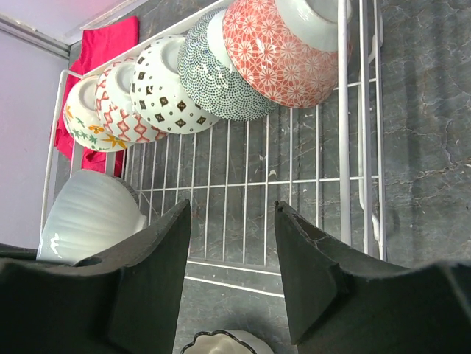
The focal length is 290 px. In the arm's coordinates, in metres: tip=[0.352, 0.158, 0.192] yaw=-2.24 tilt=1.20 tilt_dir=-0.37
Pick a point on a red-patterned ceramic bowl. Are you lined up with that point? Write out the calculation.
Red-patterned ceramic bowl: pixel (280, 42)
Going straight down, the gripper lands at: (338, 224)
Offset right in the picture ≈ 0.011 m (as if seen from straight overhead; perspective puts the point's pixel left of the landing spot)
Offset up in the picture ≈ 0.121 m
Picture right, in the arm's axes = (cos(yaw), sin(yaw)) = (cos(-2.24), sin(-2.24)) = (-0.620, -0.784)
Picture up, in the arm's axes = (-sin(yaw), cos(yaw)) = (0.784, -0.620)
Move = offset right × picture right + offset up × picture up = 0.011 × (-0.620, -0.784) + 0.121 × (0.784, -0.620) = (0.088, -0.084) m
Target = tip + move = (0.352, 0.158) + (0.088, -0.084) = (0.440, 0.074) m
Distance to move = √(0.088² + (-0.084)²) = 0.122 m
Lined up (within 0.02 m)? 0.122 ≥ 0.02, so no
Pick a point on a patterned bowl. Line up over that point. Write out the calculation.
Patterned bowl: pixel (211, 80)
Going straight down, the gripper lands at: (338, 224)
Offset right in the picture ≈ -0.061 m
Offset up in the picture ≈ 0.119 m
Picture right, in the arm's axes = (cos(yaw), sin(yaw)) = (cos(-2.24), sin(-2.24)) = (-0.620, -0.784)
Picture up, in the arm's axes = (-sin(yaw), cos(yaw)) = (0.784, -0.620)
Move = offset right × picture right + offset up × picture up = -0.061 × (-0.620, -0.784) + 0.119 × (0.784, -0.620) = (0.131, -0.026) m
Target = tip + move = (0.352, 0.158) + (0.131, -0.026) = (0.483, 0.132) m
Distance to move = √(0.131² + (-0.026)²) = 0.134 m
Lined up before moving (within 0.02 m)? 0.134 ≥ 0.02, so no
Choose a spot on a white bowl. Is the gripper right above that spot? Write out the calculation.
White bowl: pixel (93, 214)
Going straight down, the gripper lands at: (338, 224)
Offset right in the picture ≈ -0.136 m
Offset up in the picture ≈ 0.005 m
Picture right, in the arm's axes = (cos(yaw), sin(yaw)) = (cos(-2.24), sin(-2.24)) = (-0.620, -0.784)
Picture up, in the arm's axes = (-sin(yaw), cos(yaw)) = (0.784, -0.620)
Move = offset right × picture right + offset up × picture up = -0.136 × (-0.620, -0.784) + 0.005 × (0.784, -0.620) = (0.088, 0.104) m
Target = tip + move = (0.352, 0.158) + (0.088, 0.104) = (0.440, 0.262) m
Distance to move = √(0.088² + 0.104²) = 0.136 m
Lined up (within 0.02 m)? 0.136 ≥ 0.02, so no
